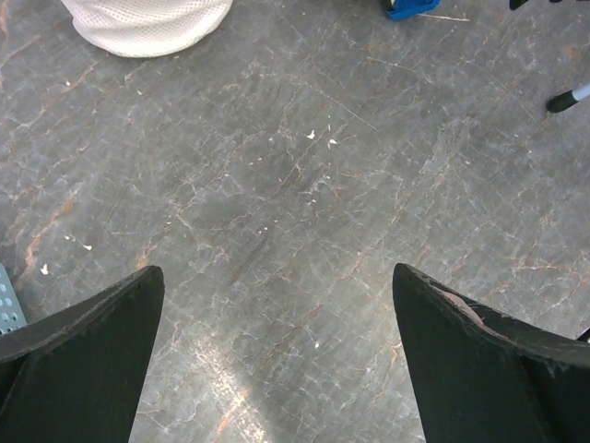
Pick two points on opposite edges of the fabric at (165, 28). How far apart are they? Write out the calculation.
True span ≈ 14.7 cm
Opposite edges: (75, 28), (216, 28)
Span in the image = 216 - 75 = 141 px
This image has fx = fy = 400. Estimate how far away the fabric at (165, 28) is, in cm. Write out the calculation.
Depth = focal length × true span / span in the image = 400 × 14.7 / 141 = 41.7 cm
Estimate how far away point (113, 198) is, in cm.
42.1
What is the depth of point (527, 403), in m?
0.067
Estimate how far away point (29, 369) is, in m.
0.070
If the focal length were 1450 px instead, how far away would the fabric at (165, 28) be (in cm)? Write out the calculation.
Depth = focal length × true span / span in the image = 1450 × 14.7 / 141 = 151.2 cm
